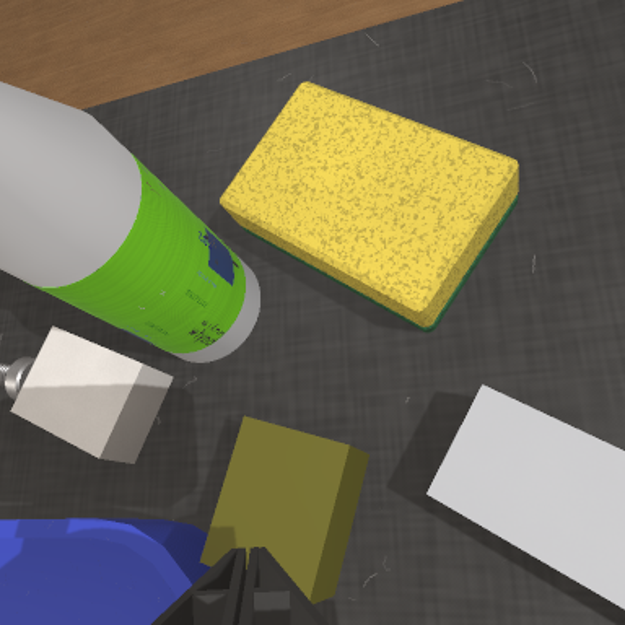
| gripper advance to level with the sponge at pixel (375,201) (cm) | 5.9 |
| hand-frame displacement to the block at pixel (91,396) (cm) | 6.3 left / 3.0 up / 8.0 forward |
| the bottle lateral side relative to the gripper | left |
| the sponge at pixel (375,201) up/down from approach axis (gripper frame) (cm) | 10.1 up |
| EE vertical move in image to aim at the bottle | up |
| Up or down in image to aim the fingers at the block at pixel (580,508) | up |
